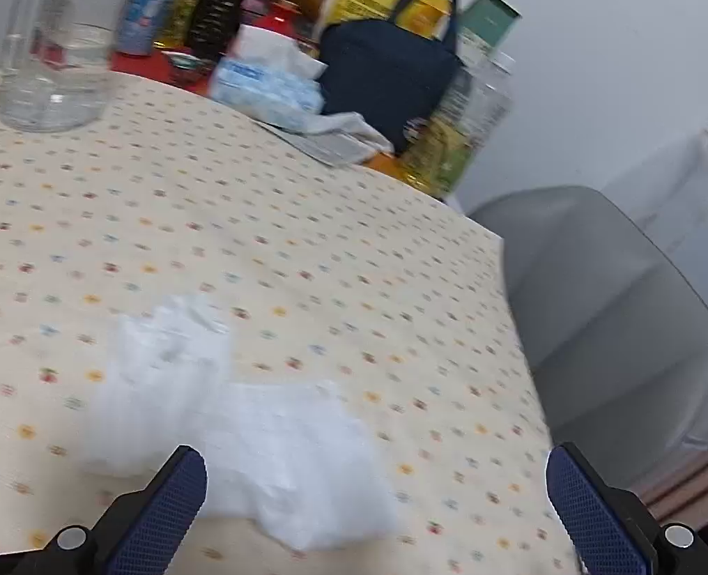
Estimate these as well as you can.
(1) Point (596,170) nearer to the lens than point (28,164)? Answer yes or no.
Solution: No
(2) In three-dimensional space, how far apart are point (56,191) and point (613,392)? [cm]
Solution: About 66.7 cm
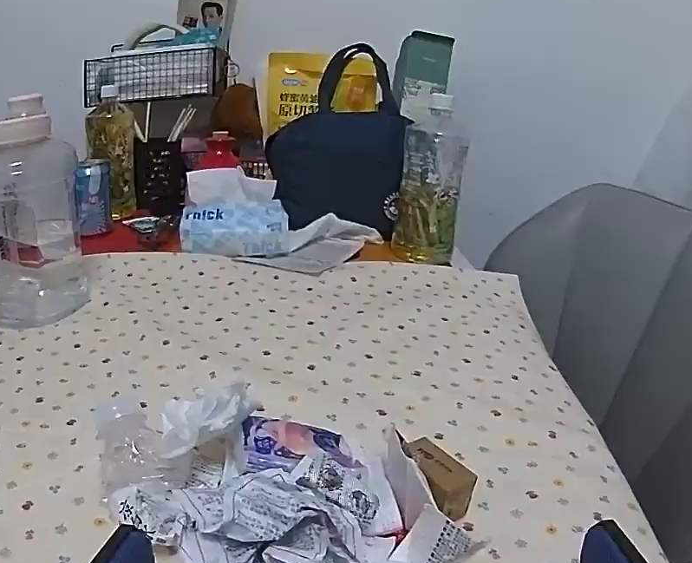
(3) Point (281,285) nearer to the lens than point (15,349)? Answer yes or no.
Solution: No
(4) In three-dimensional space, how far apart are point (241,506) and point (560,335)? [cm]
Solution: About 61.6 cm
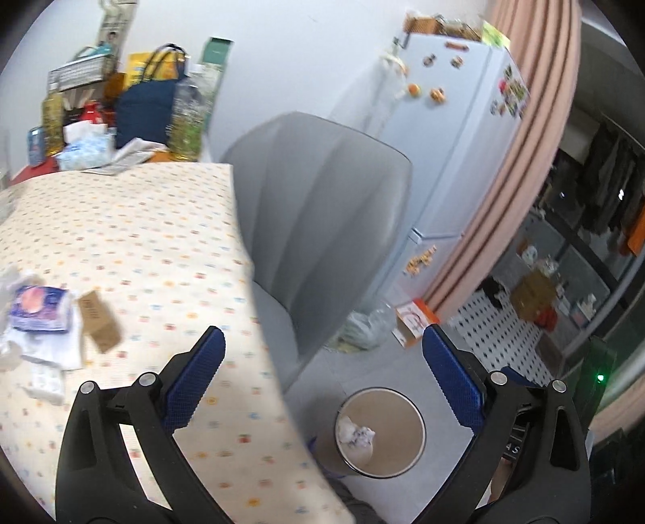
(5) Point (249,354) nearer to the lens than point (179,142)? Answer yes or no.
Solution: Yes
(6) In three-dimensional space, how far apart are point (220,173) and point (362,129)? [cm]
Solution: About 82.1 cm
